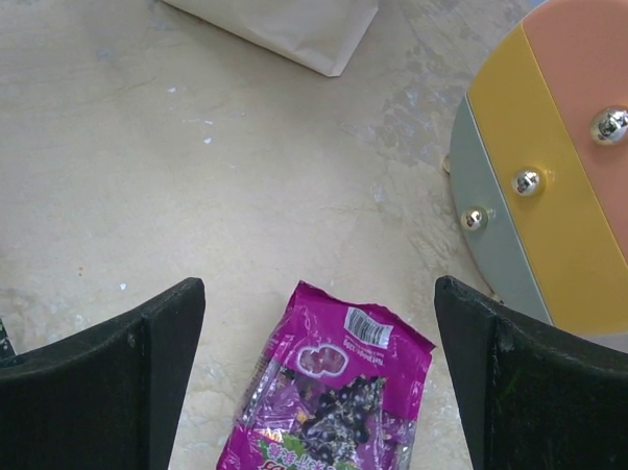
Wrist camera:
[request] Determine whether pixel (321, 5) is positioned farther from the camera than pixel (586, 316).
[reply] Yes
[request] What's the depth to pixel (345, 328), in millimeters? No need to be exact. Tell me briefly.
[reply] The camera sees pixel (345, 328) at a depth of 323 millimetres.
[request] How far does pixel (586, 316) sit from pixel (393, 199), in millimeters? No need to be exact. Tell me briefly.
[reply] Measured point to point, pixel (393, 199) and pixel (586, 316) are 208 millimetres apart.
